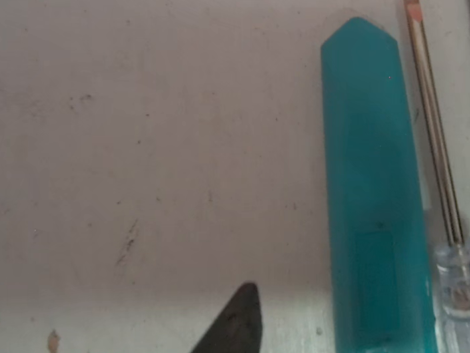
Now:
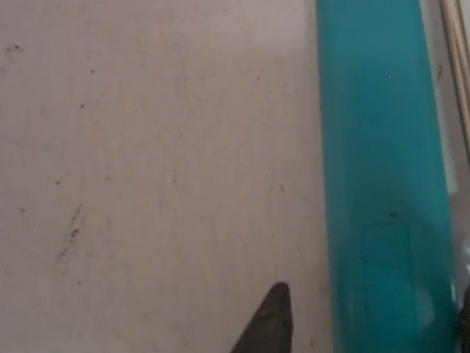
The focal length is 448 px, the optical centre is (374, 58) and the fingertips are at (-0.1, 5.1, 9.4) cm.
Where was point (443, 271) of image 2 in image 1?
[420, 270]
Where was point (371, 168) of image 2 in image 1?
[363, 189]
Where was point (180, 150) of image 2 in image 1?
[214, 176]
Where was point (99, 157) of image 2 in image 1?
[151, 182]
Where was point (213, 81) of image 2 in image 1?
[241, 121]
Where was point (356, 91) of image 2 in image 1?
[352, 129]
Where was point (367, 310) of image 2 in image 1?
[360, 302]
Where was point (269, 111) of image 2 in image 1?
[284, 144]
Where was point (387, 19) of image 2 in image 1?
[375, 75]
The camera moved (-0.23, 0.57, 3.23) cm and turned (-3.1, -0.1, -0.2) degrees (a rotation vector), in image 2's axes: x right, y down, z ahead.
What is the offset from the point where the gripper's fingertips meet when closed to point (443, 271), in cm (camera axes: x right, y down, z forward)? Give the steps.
Match in image 1: (420, 270)
Lens distortion: small, but non-square pixels can throw off triangulation
Estimated depth ≈ 9.7 cm
Right of the camera ≈ 1.5 cm
Down from the camera ≈ 4.3 cm
From the fingertips = (right, down, depth) − fingertips = (1.5, 4.3, 9.7) − (-0.1, 5.1, 9.4) = (1.6, -0.8, 0.3) cm
If I closed now, would that point be between the fingertips? maybe
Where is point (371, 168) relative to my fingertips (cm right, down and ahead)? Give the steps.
Match in image 1: (363, 189)
Lens distortion: small
Without the rotation = (363, 189) rotated by (3.1, 0.1, 0.2) degrees = (364, 163)
Shift in x = 364 − 371 = -7 px, too small to triangulate
Estimated depth ≈ 9.8 cm
Right of the camera ≈ -0.1 cm
Down from the camera ≈ 2.2 cm
From the fingertips = (right, down, depth) − fingertips = (-0.1, 2.2, 9.8) − (-0.1, 5.1, 9.4) = (0.0, -2.9, 0.4) cm
If I closed now, would that point be between the fingertips? no
